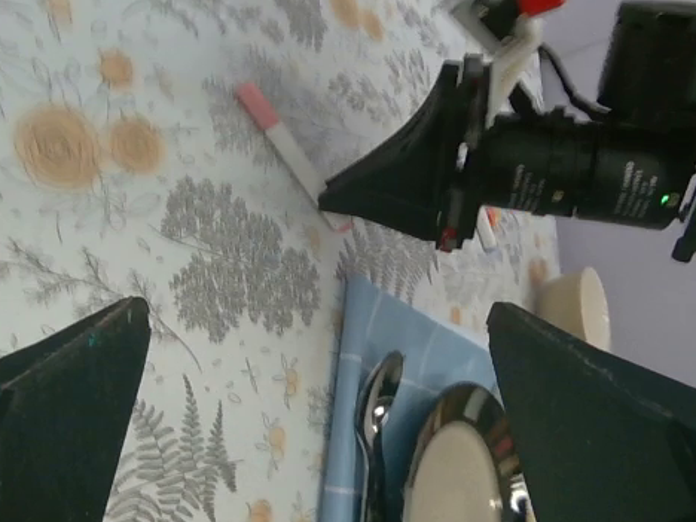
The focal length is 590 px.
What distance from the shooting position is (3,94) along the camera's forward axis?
0.236 m

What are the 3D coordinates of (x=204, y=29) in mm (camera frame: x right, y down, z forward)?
(-84, -136, 335)

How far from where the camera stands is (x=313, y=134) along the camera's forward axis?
0.408 meters

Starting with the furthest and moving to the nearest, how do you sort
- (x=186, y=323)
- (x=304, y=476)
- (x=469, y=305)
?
(x=469, y=305)
(x=304, y=476)
(x=186, y=323)

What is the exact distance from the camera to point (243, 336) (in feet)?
1.085

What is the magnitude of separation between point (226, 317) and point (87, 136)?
0.120 meters

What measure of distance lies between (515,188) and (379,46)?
0.790 ft

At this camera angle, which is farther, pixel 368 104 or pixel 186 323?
pixel 368 104

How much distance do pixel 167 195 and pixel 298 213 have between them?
0.104 metres

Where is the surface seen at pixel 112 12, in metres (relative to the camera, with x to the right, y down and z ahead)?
(-0.119, -0.125, 0.284)

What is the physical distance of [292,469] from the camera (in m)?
0.350

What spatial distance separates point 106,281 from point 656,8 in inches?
11.39

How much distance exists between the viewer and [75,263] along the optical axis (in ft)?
0.832

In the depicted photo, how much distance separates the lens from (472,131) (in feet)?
0.974

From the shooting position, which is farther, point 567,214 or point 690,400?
point 567,214

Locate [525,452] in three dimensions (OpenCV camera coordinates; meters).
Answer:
(0.037, 0.040, 0.125)

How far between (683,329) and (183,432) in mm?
718

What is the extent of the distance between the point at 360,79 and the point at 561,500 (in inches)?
16.09

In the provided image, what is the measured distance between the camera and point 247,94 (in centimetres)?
35.6

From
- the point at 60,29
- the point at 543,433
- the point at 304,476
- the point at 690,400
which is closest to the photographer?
the point at 690,400

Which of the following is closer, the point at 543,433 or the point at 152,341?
the point at 543,433

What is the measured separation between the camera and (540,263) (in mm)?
767

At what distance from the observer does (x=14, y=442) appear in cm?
8.4
